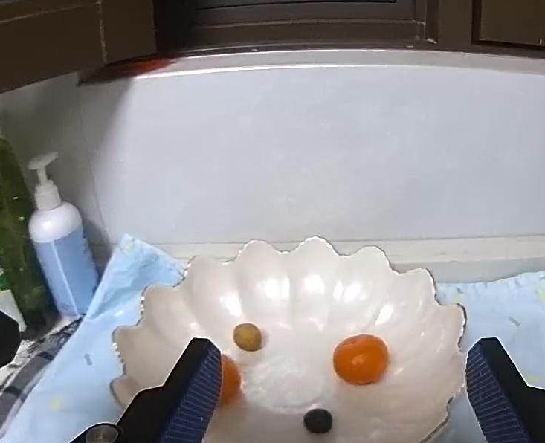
**point [18, 442] further from lens than point [518, 419]
A: No B: Yes**
B: Yes

**how far point [464, 432] from point [231, 296]
A: 21 inches B: 45 inches C: 10 inches D: 96 inches**
C: 10 inches

**Tell me how far into the scene point [153, 259] sits, measured from the camera.
A: 20 inches B: 65 inches C: 36 inches**
A: 20 inches

**Compare point [464, 432] with point [515, 244]: which one is closer to the camera?
A: point [515, 244] B: point [464, 432]**
B: point [464, 432]

**How far back from the lens is point [231, 296]?
A: 28 inches B: 18 inches**
B: 18 inches

**Point [515, 244] to point [518, 419], how far?
A: 8 inches B: 4 inches C: 18 inches**
C: 18 inches

**Point [357, 415] — depth?
A: 7 inches B: 44 inches C: 13 inches D: 24 inches**
C: 13 inches

